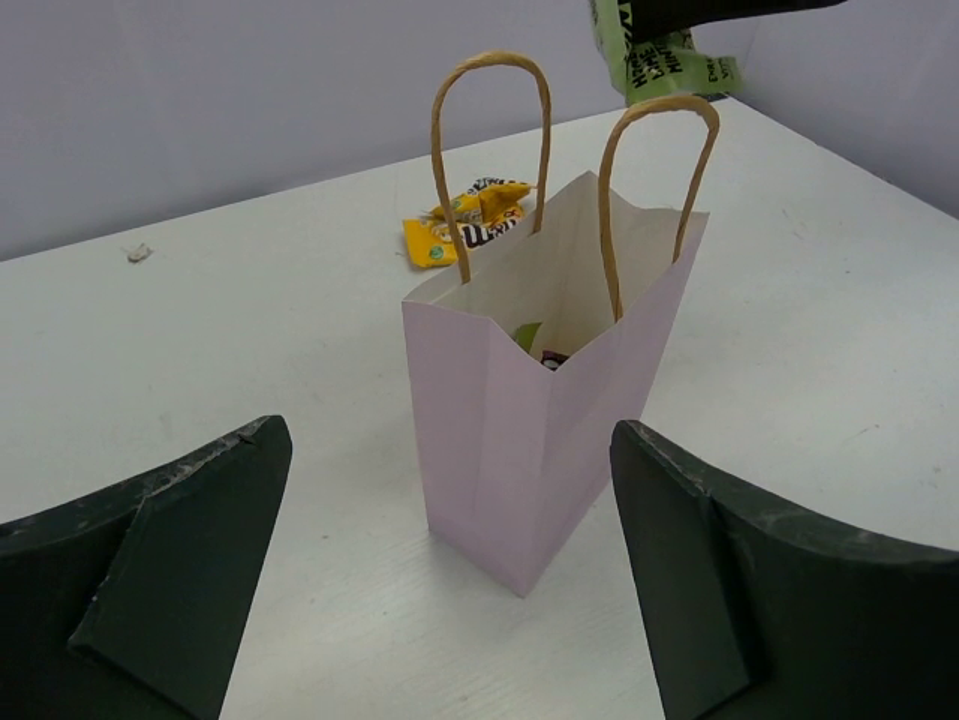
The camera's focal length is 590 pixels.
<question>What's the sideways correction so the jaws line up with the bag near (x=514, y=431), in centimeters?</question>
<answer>Around 2.6 centimeters to the right.</answer>
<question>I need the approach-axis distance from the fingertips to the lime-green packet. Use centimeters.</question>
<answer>16.7 centimeters forward.</answer>
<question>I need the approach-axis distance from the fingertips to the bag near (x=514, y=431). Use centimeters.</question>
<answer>About 6.3 centimeters.</answer>
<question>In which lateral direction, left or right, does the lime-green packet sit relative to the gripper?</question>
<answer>Pretty sure it's right.</answer>
